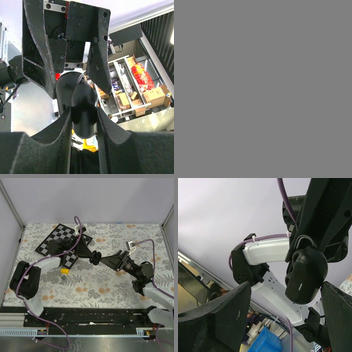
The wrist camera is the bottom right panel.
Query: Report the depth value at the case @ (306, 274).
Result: About 0.139 m.
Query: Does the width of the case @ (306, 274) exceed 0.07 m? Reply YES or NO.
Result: NO.
